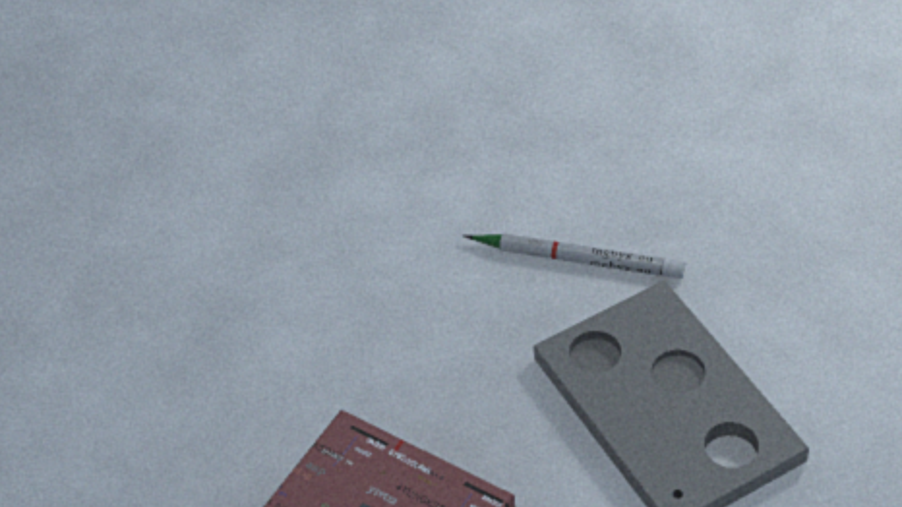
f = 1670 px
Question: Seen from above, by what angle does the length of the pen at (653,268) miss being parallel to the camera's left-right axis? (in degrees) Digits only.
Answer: 15

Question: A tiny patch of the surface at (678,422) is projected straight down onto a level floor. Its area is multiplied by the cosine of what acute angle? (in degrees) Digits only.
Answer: 0

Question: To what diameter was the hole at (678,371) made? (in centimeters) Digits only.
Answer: 3

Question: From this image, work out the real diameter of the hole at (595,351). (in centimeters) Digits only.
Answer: 3

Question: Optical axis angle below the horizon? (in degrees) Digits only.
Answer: 49

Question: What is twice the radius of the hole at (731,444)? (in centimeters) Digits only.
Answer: 3

